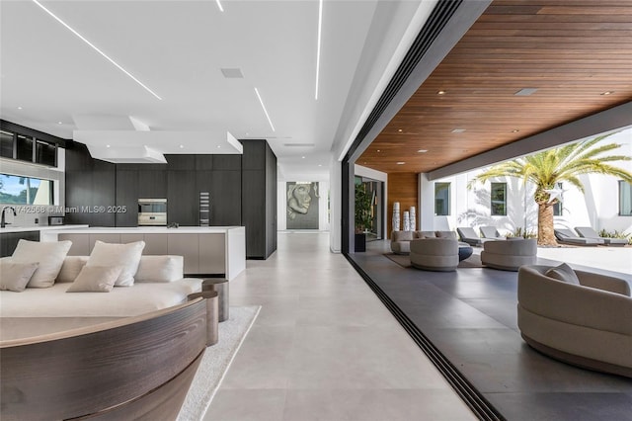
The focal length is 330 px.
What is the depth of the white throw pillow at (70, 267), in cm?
364.8
